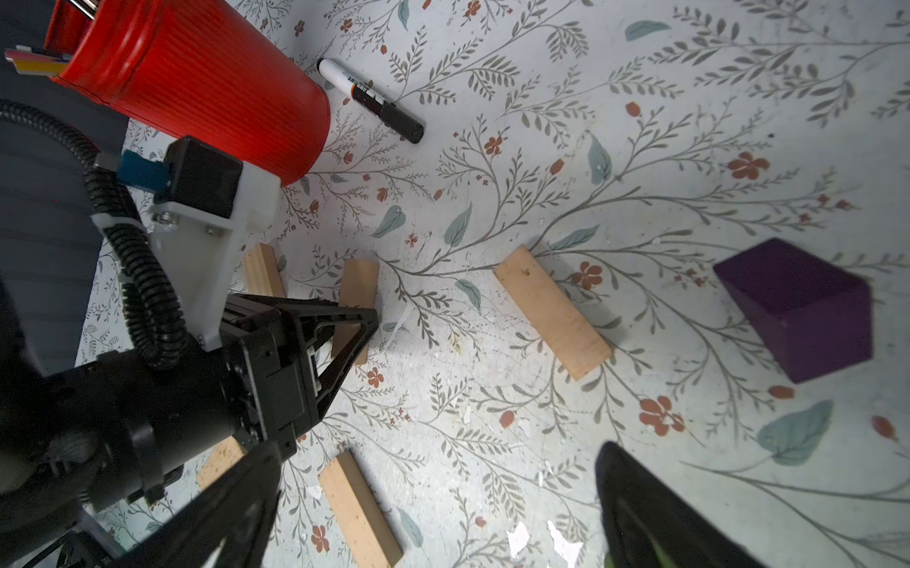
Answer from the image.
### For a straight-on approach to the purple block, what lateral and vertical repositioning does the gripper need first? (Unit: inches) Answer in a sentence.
Lining the jaws up with the purple block requires a translation of 5.6 inches to the right and 0.7 inches up.

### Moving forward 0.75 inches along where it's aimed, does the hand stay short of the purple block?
Yes.

